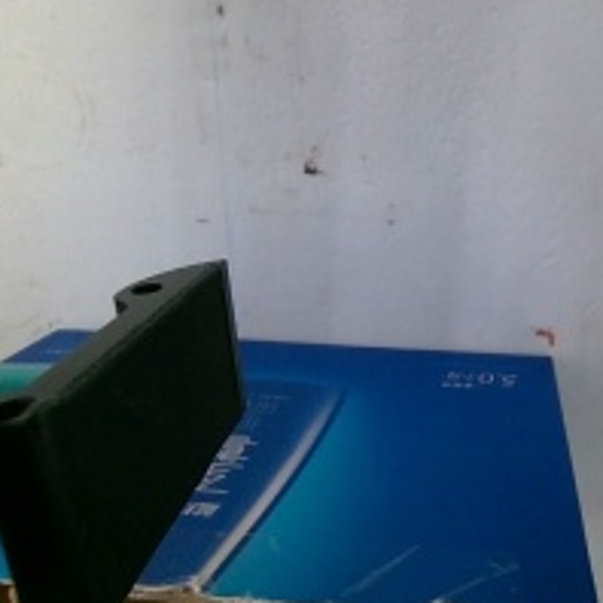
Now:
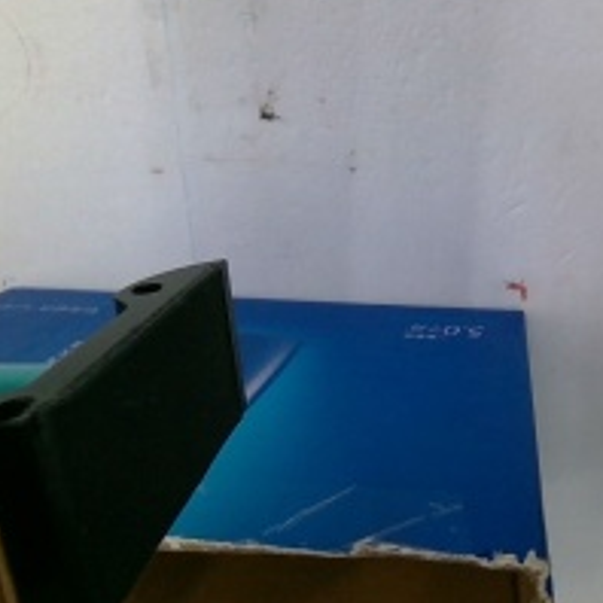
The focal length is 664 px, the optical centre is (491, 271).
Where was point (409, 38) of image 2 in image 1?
[449, 99]
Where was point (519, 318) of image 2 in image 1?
[547, 363]
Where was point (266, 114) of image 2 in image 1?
[310, 169]
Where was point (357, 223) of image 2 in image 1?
[394, 273]
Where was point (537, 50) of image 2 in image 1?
[570, 112]
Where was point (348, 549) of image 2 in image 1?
out of view
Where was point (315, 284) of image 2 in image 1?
[351, 330]
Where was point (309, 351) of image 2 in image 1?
[353, 401]
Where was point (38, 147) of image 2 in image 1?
[88, 197]
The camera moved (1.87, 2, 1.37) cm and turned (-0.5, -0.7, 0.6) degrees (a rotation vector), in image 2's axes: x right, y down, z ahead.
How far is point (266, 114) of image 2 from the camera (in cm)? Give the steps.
In image 1: (310, 169)
Lens distortion: small
Corrected for the turn = (310, 169) rotated by (0.5, 0.7, -0.6) degrees = (317, 165)
Shift in x = 317 - 266 = 51 px
Pixels from centre = 317 - 491 = -174 px
Depth = (focal length * move right - pixels from centre * move ahead) / shift = (664 * 1.87 - (-174) * 1.37) / 51 = (1241.68 - (-238.38)) / 51 = 1480.06 / 51 = 29.0 cm
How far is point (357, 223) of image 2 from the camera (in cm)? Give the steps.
In image 1: (394, 273)
Lens distortion: small
Corrected for the turn = (394, 273) rotated by (0.5, 0.7, -0.6) degrees = (402, 268)
Shift in x = 402 - 357 = 45 px
Pixels from centre = 402 - 491 = -89 px
Depth = (focal length * move right - pixels from centre * move ahead) / shift = (664 * 1.87 - (-89) * 1.37) / 45 = (1241.68 - (-121.93)) / 45 = 1363.61 / 45 = 30.3 cm
